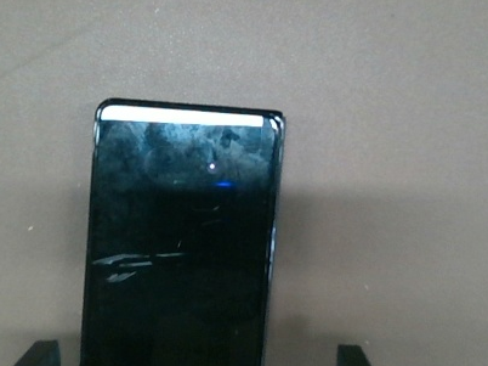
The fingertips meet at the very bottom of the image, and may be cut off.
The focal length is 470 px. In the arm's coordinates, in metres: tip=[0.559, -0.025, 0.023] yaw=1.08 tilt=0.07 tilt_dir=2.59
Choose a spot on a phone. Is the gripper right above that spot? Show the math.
Phone: at (180, 280)
Where the gripper would land: (204, 338)
Error right in the image ≈ -0.009 m
Error up in the image ≈ 0.023 m
Image right, in the arm's axes = (cos(yaw), sin(yaw)) = (cos(1.08), sin(1.08)) = (0.471, 0.882)
Image up, in the arm's axes = (-sin(yaw), cos(yaw)) = (-0.882, 0.471)
Move = error right × image right + error up × image up = -0.009 × (0.471, 0.882) + 0.023 × (-0.882, 0.471) = (-0.025, 0.003) m
Goal = tip + move = (0.559, -0.025) + (-0.025, 0.003) = (0.534, -0.022) m
Distance to move = √((-0.025)² + 0.003²) = 0.025 m
Lined up (within 0.02 m)? 0.025 ≥ 0.02, so no
